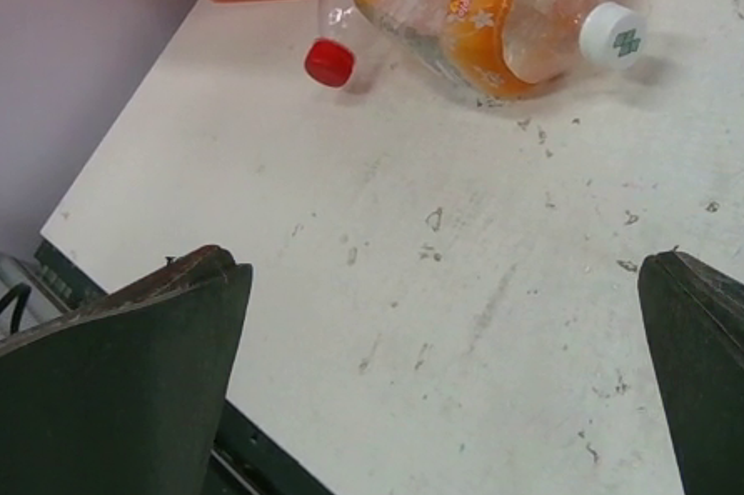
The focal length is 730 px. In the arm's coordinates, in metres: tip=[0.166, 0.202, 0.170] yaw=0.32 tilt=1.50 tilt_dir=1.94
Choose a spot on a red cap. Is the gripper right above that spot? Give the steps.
Red cap: at (329, 60)
Going straight down, the gripper lands at: (710, 444)
Gap right in the picture ≈ -0.188 m
Gap up in the picture ≈ 0.268 m
Picture right, in the arm's axes = (cos(yaw), sin(yaw)) = (cos(0.32), sin(0.32)) = (0.949, 0.315)
Picture up, in the arm's axes = (-sin(yaw), cos(yaw)) = (-0.315, 0.949)
Move = gap right × picture right + gap up × picture up = -0.188 × (0.949, 0.315) + 0.268 × (-0.315, 0.949) = (-0.263, 0.195) m
Goal = tip + move = (0.166, 0.202) + (-0.263, 0.195) = (-0.097, 0.397) m
Length of the move = √((-0.263)² + 0.195²) = 0.327 m
Lined up (within 0.02 m)? 0.327 ≥ 0.02, so no
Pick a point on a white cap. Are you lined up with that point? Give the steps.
White cap: at (614, 27)
Going straight down, the gripper lands at: (710, 444)
Gap right in the picture ≈ 0.006 m, ignoring height (the point only appears left of the landing spot because of the viewpoint)
Gap up in the picture ≈ 0.178 m
Picture right, in the arm's axes = (cos(yaw), sin(yaw)) = (cos(0.32), sin(0.32)) = (0.949, 0.315)
Picture up, in the arm's axes = (-sin(yaw), cos(yaw)) = (-0.315, 0.949)
Move = gap right × picture right + gap up × picture up = 0.006 × (0.949, 0.315) + 0.178 × (-0.315, 0.949) = (-0.050, 0.171) m
Goal = tip + move = (0.166, 0.202) + (-0.050, 0.171) = (0.116, 0.373) m
Length of the move = √((-0.050)² + 0.171²) = 0.178 m
Lined up (within 0.02 m)? 0.178 ≥ 0.02, so no
